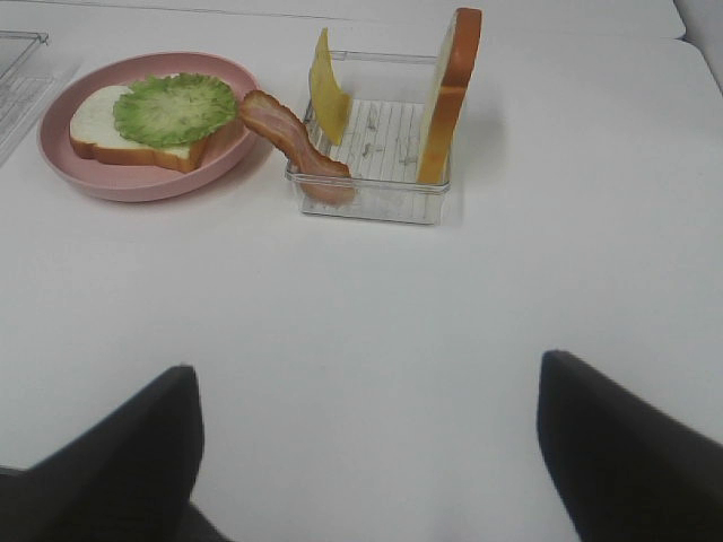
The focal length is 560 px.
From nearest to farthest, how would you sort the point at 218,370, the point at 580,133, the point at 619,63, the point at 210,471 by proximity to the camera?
the point at 210,471 → the point at 218,370 → the point at 580,133 → the point at 619,63

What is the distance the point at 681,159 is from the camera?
0.525 m

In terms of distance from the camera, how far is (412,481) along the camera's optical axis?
342 mm

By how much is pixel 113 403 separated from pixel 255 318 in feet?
0.355

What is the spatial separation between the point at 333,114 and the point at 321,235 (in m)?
0.141

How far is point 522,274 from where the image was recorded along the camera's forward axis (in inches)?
17.38

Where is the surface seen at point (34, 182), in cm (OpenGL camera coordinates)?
(-29.6, 6.2, -51.7)

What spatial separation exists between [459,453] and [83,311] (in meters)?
0.291

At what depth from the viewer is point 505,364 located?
1.287 ft

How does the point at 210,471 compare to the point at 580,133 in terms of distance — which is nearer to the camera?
the point at 210,471

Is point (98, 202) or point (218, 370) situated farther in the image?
point (98, 202)

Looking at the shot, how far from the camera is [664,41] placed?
0.654 metres

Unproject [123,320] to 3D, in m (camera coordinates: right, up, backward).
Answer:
(-0.176, -0.052, -0.421)

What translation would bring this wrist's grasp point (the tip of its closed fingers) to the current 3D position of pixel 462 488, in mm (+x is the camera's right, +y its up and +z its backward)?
(60, -111, -219)

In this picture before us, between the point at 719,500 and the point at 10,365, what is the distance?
44.2 cm

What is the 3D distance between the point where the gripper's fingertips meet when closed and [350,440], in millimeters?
255

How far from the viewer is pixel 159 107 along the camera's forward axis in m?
0.538

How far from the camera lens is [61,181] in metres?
0.517

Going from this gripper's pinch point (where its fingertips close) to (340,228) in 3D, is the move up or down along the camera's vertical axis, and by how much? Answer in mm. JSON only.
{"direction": "up", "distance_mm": 50}

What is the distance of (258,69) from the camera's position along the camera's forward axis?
632 millimetres

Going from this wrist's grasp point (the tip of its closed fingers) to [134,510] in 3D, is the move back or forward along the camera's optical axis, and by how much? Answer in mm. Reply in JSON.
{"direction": "back", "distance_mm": 33}

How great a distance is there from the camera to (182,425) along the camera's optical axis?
106 millimetres

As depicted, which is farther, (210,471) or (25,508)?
(210,471)

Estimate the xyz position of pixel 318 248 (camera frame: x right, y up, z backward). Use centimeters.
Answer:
(-3.6, 0.1, -46.3)

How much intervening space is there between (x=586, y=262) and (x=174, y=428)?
407 mm

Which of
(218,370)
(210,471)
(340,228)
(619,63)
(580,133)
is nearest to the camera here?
(210,471)

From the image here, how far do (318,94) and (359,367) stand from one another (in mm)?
260
